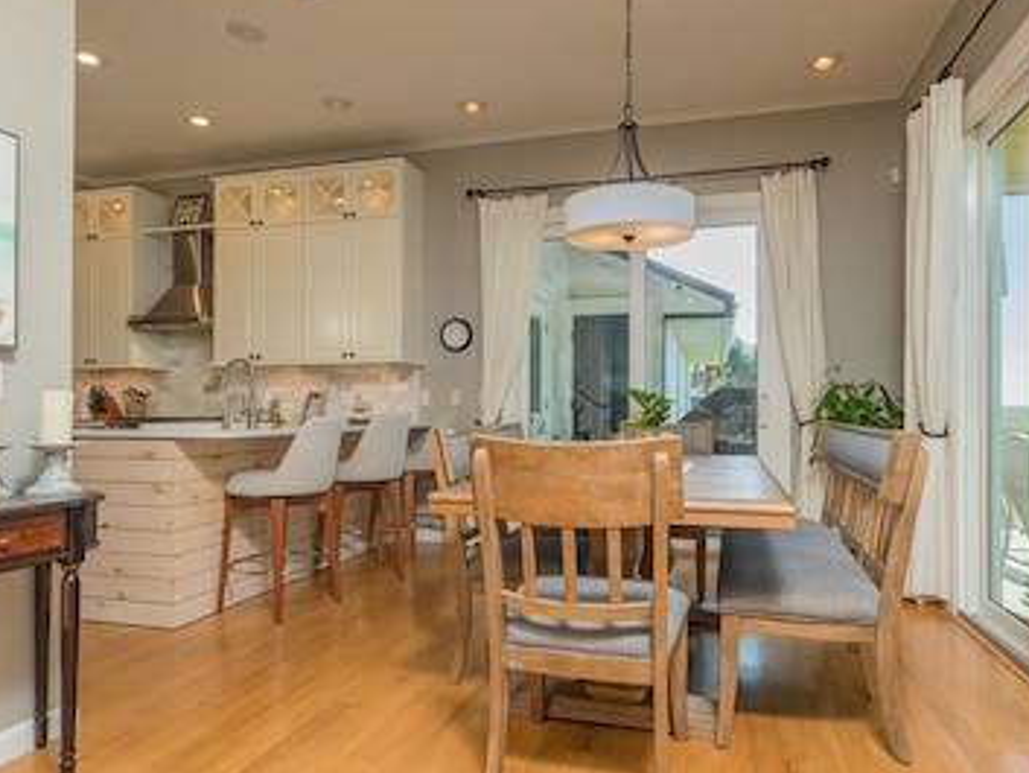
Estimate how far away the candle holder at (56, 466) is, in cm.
195.9
